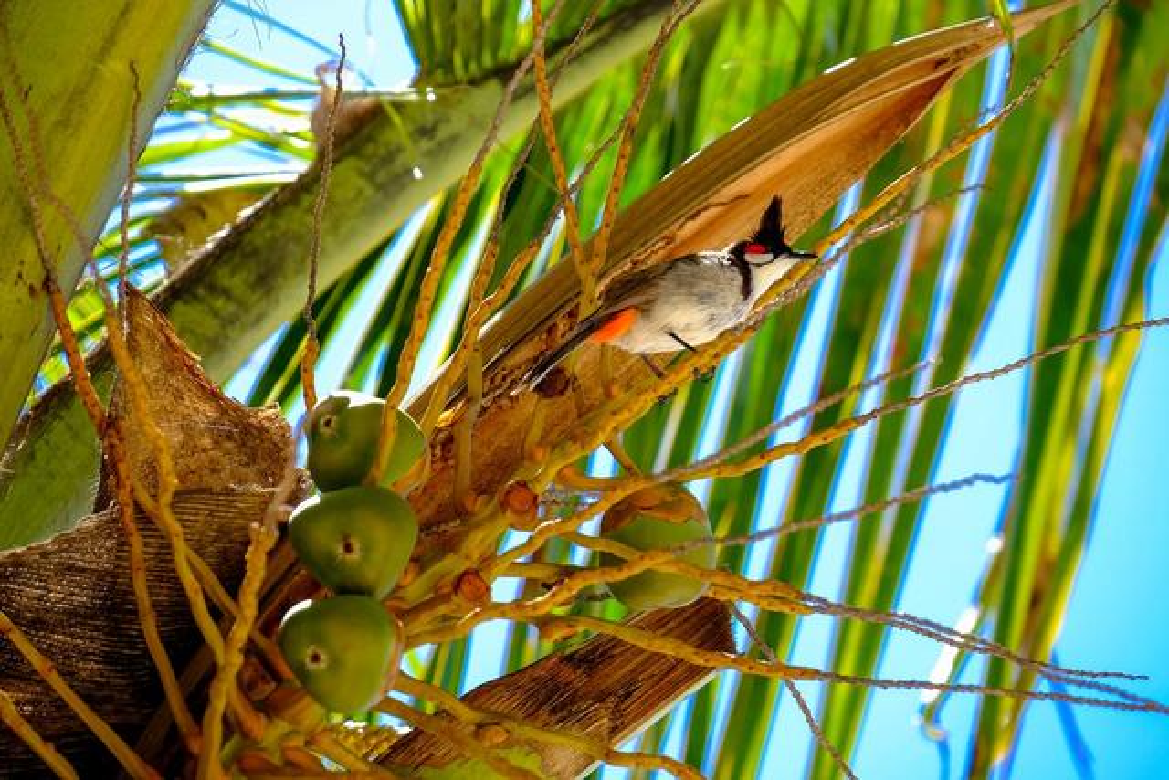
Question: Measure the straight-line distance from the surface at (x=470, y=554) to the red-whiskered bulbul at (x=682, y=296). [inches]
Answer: 19.5 inches

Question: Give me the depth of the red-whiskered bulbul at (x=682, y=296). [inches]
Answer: 61.6 inches

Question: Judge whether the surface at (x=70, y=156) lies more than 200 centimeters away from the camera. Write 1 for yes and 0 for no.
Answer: 0

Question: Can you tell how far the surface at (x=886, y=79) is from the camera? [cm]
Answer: 126.2 centimeters

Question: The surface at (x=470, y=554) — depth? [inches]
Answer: 43.3 inches

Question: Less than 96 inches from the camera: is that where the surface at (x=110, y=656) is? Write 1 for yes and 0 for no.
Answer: 1

